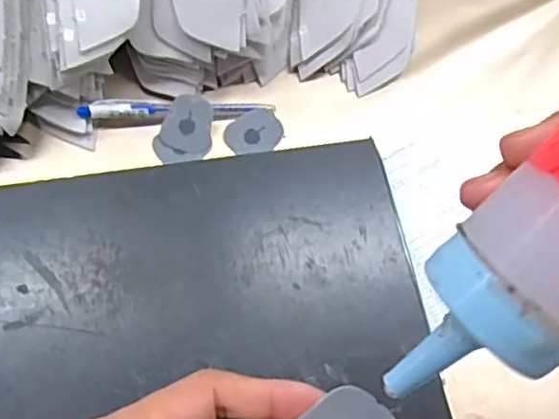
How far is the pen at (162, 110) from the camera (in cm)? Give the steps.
Edges: (75, 110), (275, 109)
Real size parallel to the image plane: about 14.1 cm
Size in the image = sqrt((275 - 75)^2 + (110 - 109)^2) = 200 px
Focal length: about 650 px
Distance = focal length * real size / size in the image = 650 * 14.1 / 200 = 45.8 cm
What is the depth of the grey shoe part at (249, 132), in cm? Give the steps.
Edges: (223, 132), (283, 132)
Real size parallel to the image plane: about 4.2 cm
Size in the image = 283 - 223 = 60 px
Distance = focal length * real size / size in the image = 650 * 4.2 / 60 = 45.5 cm
